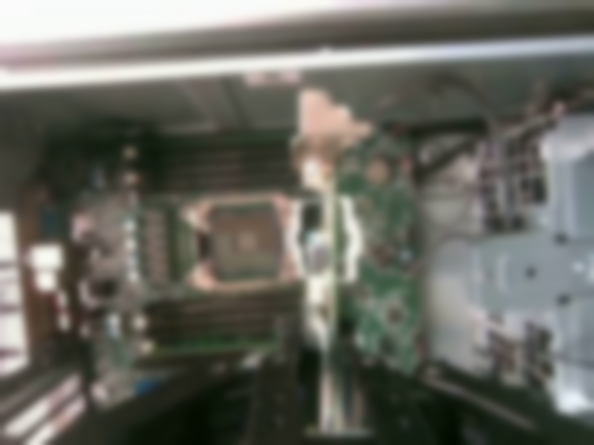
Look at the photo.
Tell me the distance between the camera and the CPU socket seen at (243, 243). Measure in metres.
0.30
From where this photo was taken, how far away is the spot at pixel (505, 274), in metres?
0.23
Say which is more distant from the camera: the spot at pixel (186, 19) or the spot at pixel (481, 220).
spot at pixel (481, 220)
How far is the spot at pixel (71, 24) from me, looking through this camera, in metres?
0.15
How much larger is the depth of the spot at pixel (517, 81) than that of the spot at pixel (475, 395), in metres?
0.14
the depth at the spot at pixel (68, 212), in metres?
0.30
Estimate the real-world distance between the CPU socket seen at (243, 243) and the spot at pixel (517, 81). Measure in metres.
0.22
